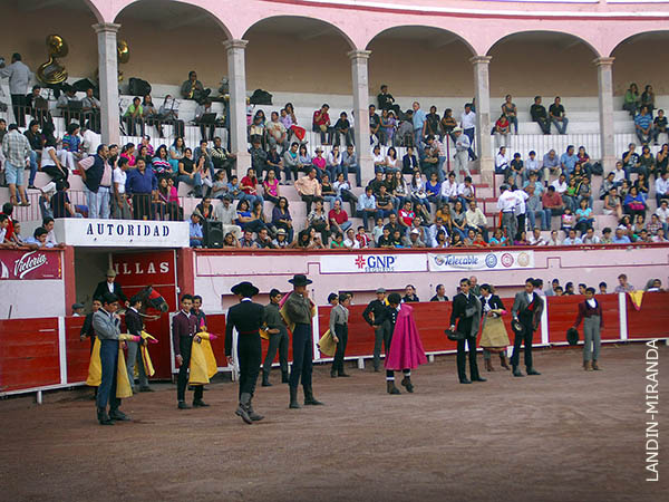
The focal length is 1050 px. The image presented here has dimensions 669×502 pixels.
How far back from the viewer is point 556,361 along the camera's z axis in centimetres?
2075

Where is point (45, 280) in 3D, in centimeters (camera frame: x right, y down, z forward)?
(-466, 48, 1686)

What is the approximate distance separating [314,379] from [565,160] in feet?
42.4

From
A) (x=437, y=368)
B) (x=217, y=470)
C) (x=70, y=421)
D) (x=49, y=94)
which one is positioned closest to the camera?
(x=217, y=470)

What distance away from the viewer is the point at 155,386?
17938 millimetres

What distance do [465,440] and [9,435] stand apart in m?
5.38

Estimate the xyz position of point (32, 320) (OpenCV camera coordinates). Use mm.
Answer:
(-4645, 1073, 16125)

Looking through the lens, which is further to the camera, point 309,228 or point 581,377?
point 309,228

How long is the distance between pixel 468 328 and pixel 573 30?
55.1ft

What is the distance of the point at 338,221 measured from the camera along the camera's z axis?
77.9 feet

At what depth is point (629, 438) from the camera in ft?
33.1

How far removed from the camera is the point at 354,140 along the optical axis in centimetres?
2839

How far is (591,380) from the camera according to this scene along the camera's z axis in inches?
640

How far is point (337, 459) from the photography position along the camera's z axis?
9.39 m

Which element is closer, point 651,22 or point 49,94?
point 49,94

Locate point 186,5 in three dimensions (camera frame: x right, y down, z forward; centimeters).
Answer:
(-366, -609, 2592)

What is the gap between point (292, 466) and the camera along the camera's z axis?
909 cm

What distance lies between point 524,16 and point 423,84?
4.14 m

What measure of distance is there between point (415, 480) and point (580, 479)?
1.29 m

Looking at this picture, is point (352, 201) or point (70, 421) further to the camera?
point (352, 201)

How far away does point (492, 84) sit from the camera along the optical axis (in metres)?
33.6

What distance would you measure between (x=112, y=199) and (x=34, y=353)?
145 inches

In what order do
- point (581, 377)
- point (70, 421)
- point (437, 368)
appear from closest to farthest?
point (70, 421) < point (581, 377) < point (437, 368)
